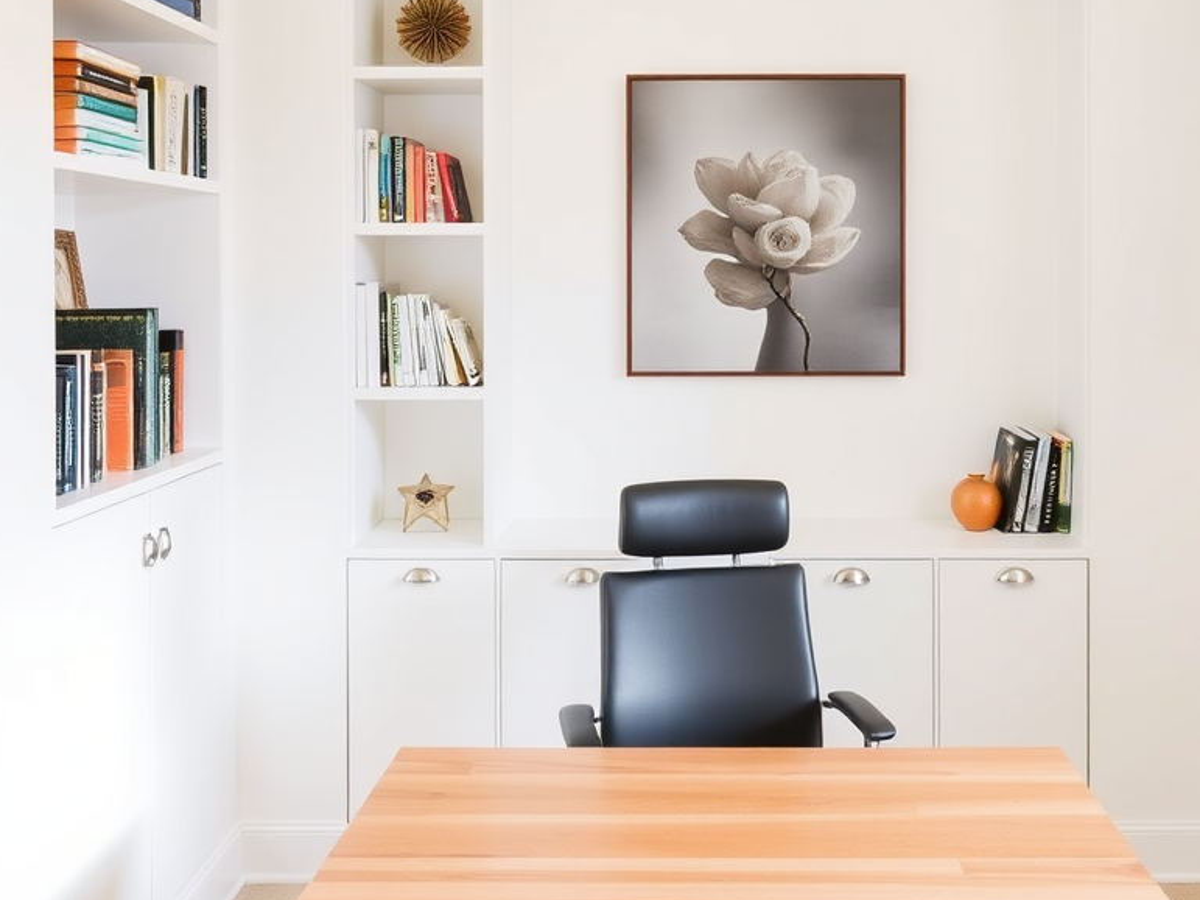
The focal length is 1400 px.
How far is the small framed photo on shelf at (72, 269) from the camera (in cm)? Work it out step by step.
Edge pixels: (70, 230), (71, 309)
Actual size ≈ 18.2 cm
Size in pixels = √((71 - 70)² + (309 - 230)²) = 79 px
Depth = focal length × actual size / size in pixels = 1400 × 18.2 / 79 = 322.5 cm
